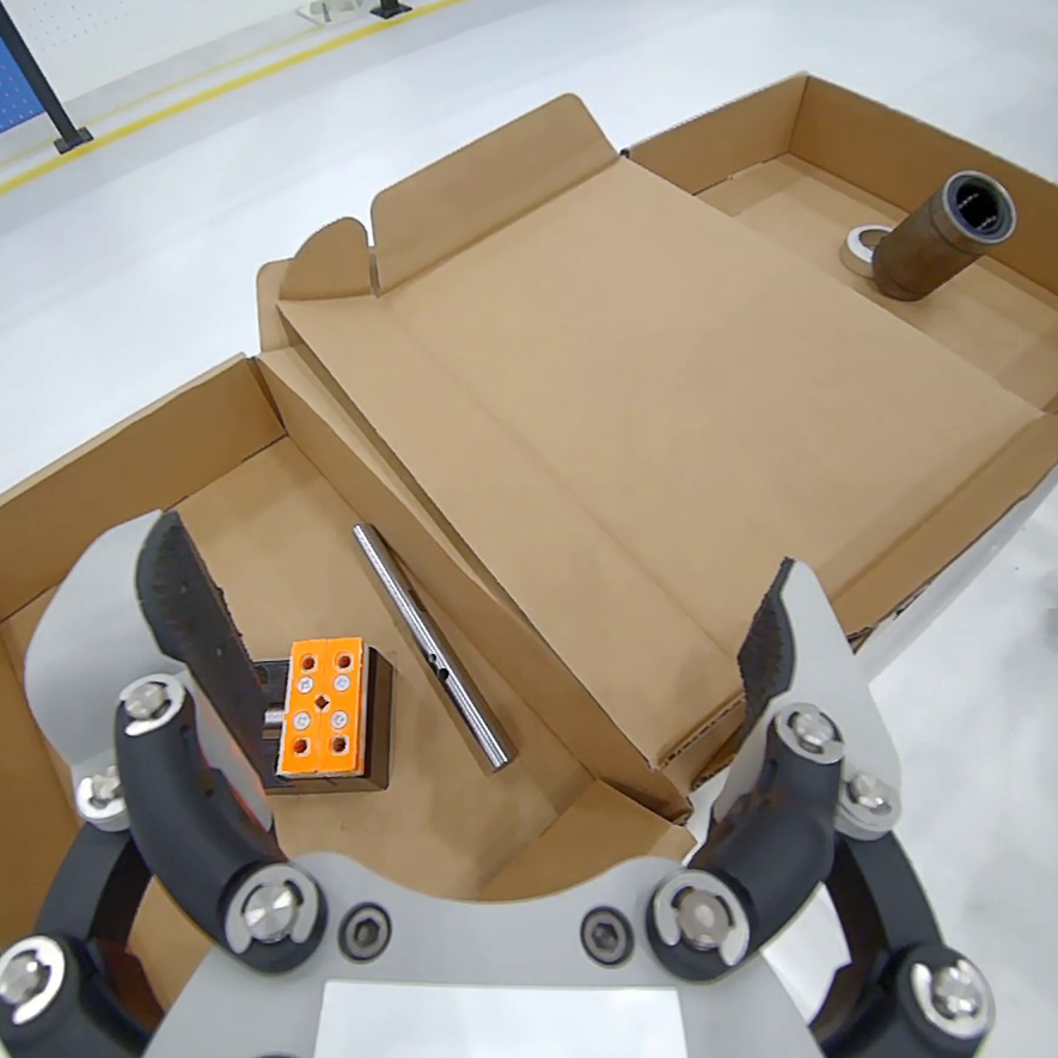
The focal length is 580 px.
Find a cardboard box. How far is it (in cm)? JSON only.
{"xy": [631, 379], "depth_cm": 30.4}
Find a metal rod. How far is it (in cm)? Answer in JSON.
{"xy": [494, 752], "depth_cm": 25.9}
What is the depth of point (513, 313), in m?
0.338
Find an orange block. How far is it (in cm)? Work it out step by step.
Location: (324, 734)
Endpoints: (322, 775), (324, 639)
Span in the image = √((324 − 322)² + (775 − 639)²) = 136 px
Actual span ≈ 5.5 cm
Distance = focal length × actual span / span in the image = 580 × 5.5 / 136 = 23.5 cm
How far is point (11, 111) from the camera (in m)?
2.044
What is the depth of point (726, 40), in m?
2.168
